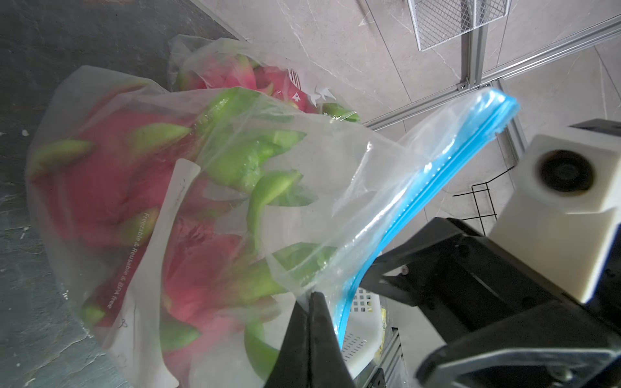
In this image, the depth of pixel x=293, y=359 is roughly 61 millimeters.
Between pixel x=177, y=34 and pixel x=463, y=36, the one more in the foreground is pixel x=177, y=34.
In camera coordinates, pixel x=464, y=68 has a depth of 664 millimeters.
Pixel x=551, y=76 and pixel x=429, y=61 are 361 millimeters apart.
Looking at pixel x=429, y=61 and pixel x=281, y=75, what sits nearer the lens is pixel x=281, y=75.
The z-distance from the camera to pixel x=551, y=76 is 627 millimeters.
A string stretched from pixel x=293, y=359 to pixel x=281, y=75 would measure 292 millimeters.
